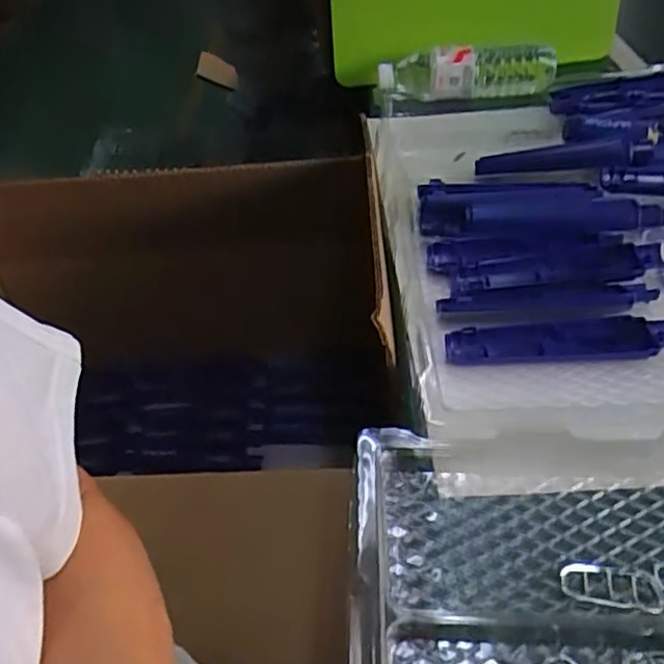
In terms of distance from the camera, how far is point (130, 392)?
1.001 m

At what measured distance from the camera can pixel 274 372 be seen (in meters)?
1.004

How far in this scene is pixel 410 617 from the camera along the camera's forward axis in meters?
0.359

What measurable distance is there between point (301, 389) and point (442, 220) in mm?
434

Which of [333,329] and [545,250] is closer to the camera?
[545,250]

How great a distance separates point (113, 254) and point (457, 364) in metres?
0.630

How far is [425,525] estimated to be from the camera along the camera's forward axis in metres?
0.403

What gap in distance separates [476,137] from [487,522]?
50.0cm

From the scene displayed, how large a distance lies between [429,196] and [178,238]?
0.419 meters

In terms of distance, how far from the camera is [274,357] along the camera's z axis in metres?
0.996

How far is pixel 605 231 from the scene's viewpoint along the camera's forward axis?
0.582 m

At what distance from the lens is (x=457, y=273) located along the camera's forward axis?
0.568 m

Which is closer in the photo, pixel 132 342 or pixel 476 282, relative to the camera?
pixel 476 282

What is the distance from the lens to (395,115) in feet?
2.760

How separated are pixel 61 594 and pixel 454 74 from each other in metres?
0.756

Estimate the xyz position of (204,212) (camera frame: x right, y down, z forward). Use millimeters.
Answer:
(-174, -163, 862)

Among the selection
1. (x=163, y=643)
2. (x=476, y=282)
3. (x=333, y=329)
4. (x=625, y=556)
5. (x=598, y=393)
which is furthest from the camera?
(x=333, y=329)

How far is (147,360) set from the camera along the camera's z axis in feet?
3.405

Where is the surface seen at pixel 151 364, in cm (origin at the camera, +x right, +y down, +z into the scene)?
(-29.5, 5.2, 103.8)

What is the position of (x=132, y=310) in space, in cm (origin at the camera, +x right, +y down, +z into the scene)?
(-31.5, -3.5, 100.1)

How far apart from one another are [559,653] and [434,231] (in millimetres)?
373

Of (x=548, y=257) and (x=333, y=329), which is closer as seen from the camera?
(x=548, y=257)

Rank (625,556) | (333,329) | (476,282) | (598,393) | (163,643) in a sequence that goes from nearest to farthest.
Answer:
1. (163,643)
2. (625,556)
3. (598,393)
4. (476,282)
5. (333,329)
